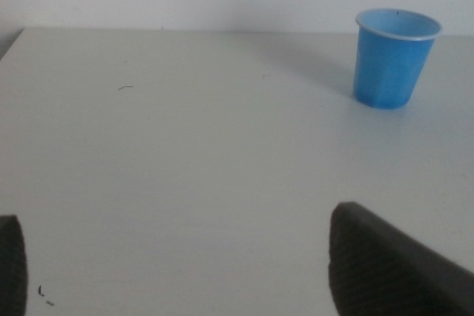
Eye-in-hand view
**Question:** Need to know how long the cup at x=382, y=51 is before moving on. Roughly is fine.
**Answer:** 9 cm

**Question:** How far is the cup at x=382, y=51 from me, looking through this camera? Roughly is fine.
**Answer:** 44 cm

